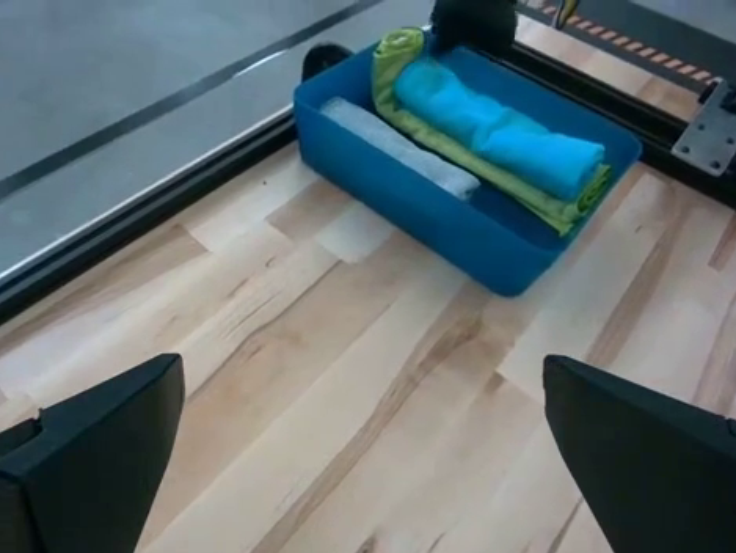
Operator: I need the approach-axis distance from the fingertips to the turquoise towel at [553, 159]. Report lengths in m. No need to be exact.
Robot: Approx. 0.30 m.
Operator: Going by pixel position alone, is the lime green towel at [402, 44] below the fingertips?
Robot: No.
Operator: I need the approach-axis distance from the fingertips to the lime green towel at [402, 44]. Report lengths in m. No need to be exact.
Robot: Approx. 0.41 m.
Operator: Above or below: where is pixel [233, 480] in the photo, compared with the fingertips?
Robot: Below.
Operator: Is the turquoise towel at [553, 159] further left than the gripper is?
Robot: No.
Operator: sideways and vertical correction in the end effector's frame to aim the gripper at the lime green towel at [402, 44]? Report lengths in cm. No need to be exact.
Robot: 6 cm right, 11 cm up.
